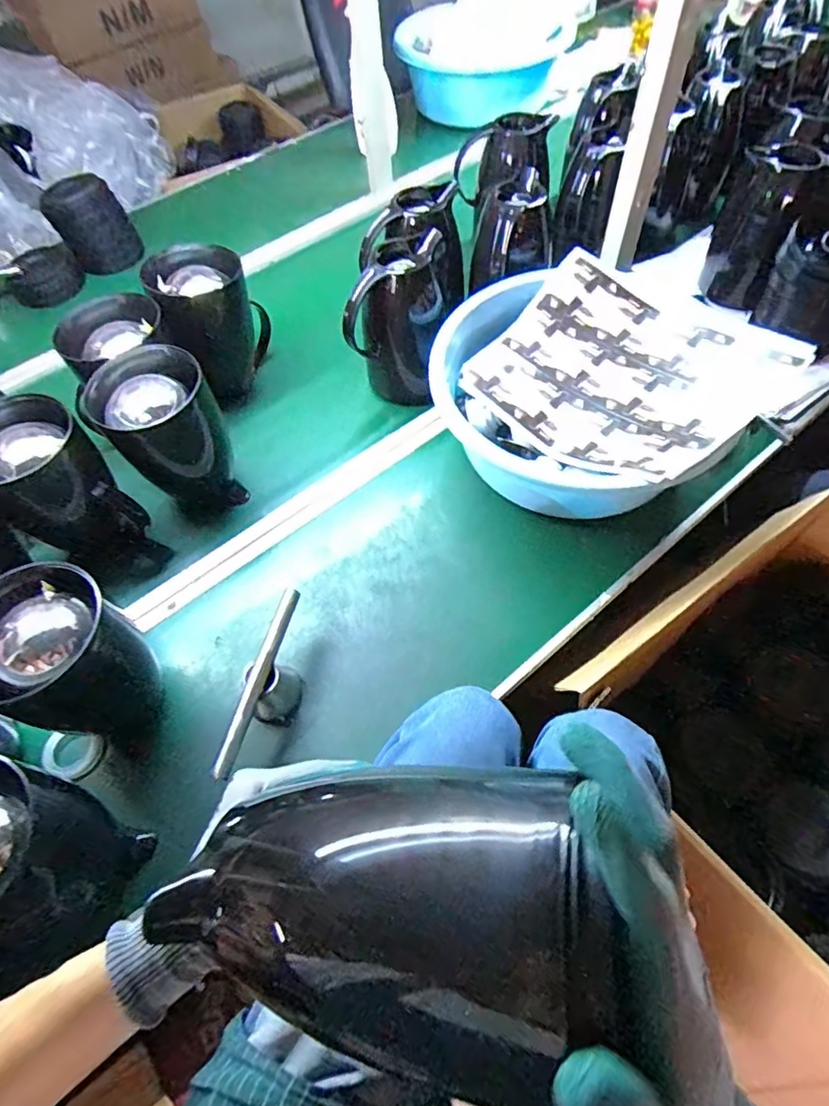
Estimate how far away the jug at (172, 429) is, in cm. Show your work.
Opposite edges: (126, 352), (206, 514)
Real size ≈ 21.7 cm
Size in the image = √((206 - 126)² + (514 - 352)²) = 181 px
Focal length ≈ 570 px
Depth = focal length · real size / size in the image = 570 · 21.7 / 181 = 68.3 cm
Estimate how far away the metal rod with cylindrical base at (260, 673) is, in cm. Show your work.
Opposite edges: (299, 593), (214, 777)
Real size ≈ 20.9 cm
Size in the image = √((299 - 214)² + (777 - 593)²) = 203 px
Depth = focal length · real size / size in the image = 570 · 20.9 / 203 = 58.7 cm
